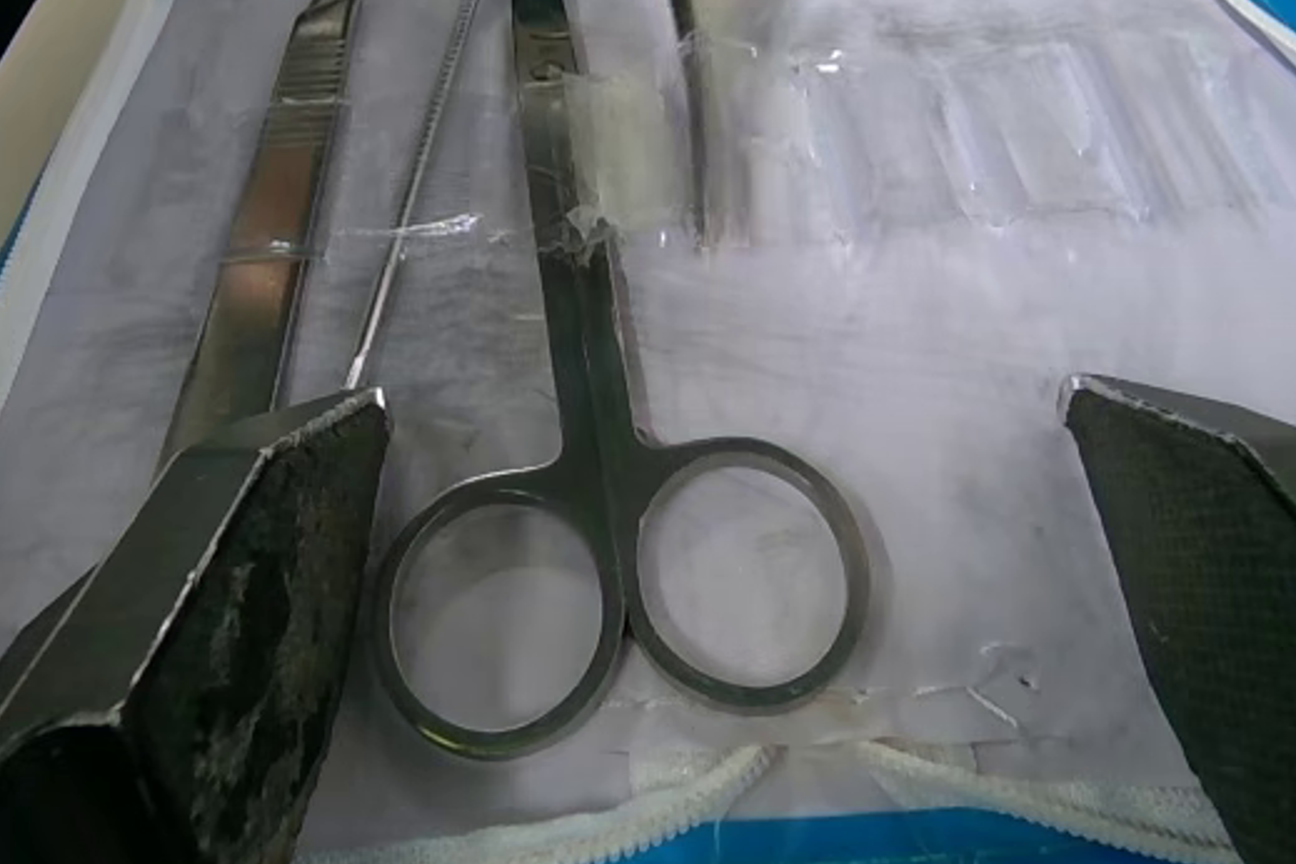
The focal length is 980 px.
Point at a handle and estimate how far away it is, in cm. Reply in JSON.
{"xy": [538, 485], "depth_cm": 10.0}
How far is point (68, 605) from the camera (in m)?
0.063
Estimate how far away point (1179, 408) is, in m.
0.087
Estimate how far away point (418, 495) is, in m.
0.100
